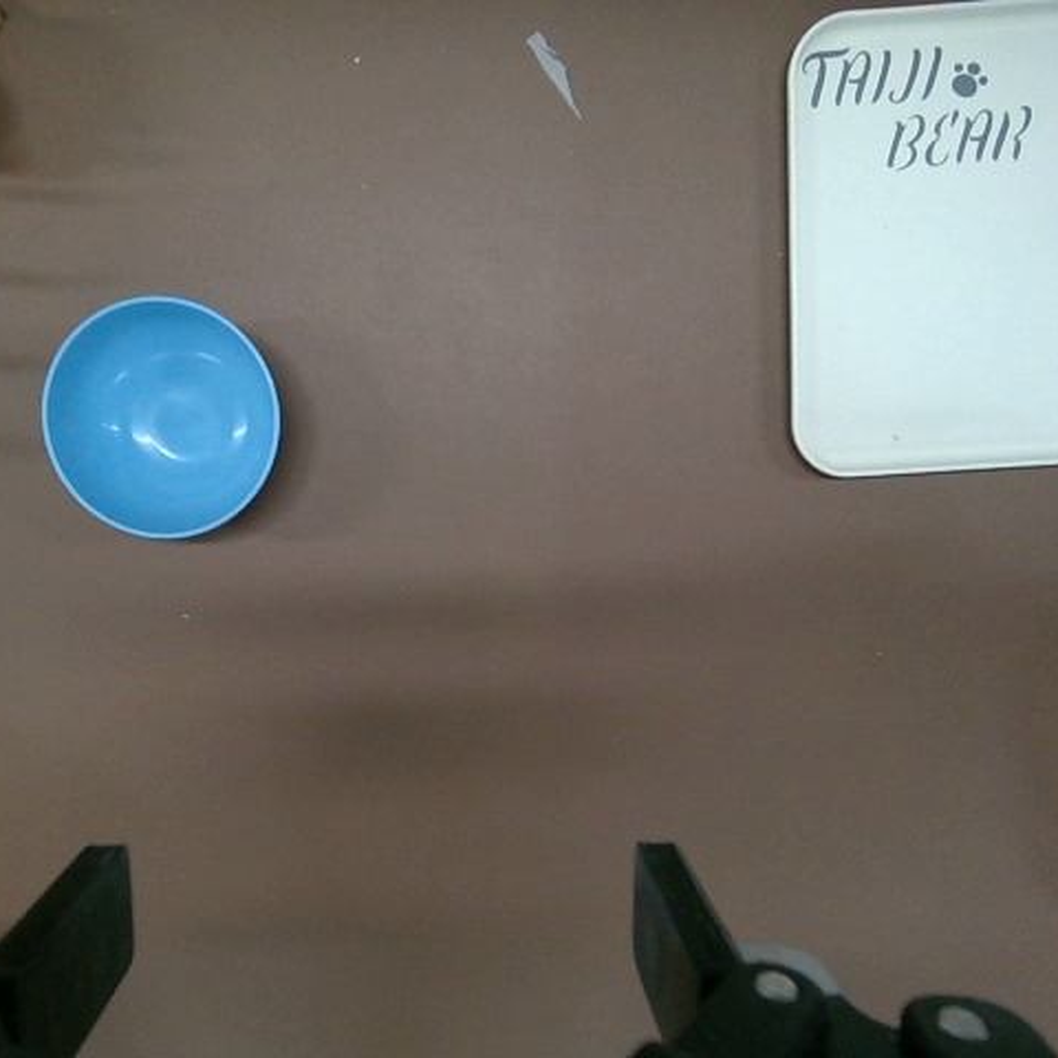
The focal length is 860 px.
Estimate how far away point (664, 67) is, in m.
0.495
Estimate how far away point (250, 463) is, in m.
0.510
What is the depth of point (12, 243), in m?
0.514
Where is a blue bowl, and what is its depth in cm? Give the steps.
Position in the image: (159, 417)
Endpoints: (74, 331), (248, 505)
Size in the image = √((248 - 74)² + (505 - 331)²) = 246 px
Actual size ≈ 13.6 cm
Distance from the camera = focal length · actual size / size in the image = 860 · 13.6 / 246 = 47.5 cm
